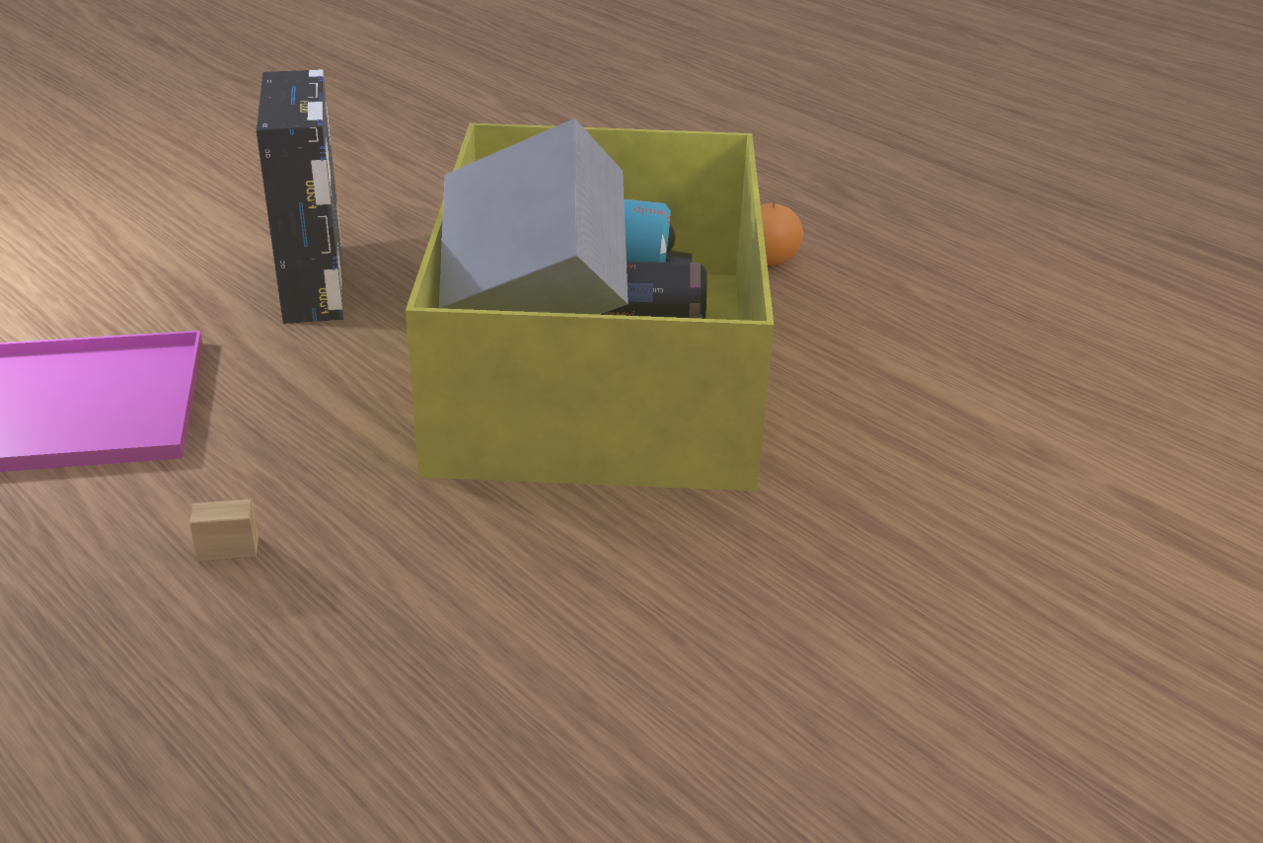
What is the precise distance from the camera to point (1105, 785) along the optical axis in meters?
0.916

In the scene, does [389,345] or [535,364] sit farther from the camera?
[389,345]

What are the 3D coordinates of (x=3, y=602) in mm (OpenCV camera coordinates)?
(-488, 141, 1036)

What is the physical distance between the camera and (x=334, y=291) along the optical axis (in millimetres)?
1384

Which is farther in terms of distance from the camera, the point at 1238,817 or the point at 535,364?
the point at 535,364

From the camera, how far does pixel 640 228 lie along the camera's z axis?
4.163 feet

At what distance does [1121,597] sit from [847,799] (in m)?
0.325

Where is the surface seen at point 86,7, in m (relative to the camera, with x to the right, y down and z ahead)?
(-0.908, -0.689, 2.222)

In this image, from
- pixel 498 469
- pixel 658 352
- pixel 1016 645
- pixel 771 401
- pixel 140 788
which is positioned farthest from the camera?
pixel 771 401

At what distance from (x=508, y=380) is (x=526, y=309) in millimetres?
76

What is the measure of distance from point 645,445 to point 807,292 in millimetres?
408

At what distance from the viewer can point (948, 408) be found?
1297 millimetres

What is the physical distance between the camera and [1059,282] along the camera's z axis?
1.516 m

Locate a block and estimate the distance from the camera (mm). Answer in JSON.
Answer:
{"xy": [224, 529], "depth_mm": 1067}

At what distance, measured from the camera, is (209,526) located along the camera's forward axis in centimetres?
106.3

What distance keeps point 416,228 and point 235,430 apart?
17.26 inches

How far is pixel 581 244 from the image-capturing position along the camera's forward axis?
1.112m

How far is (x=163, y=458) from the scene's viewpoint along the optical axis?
1.193m
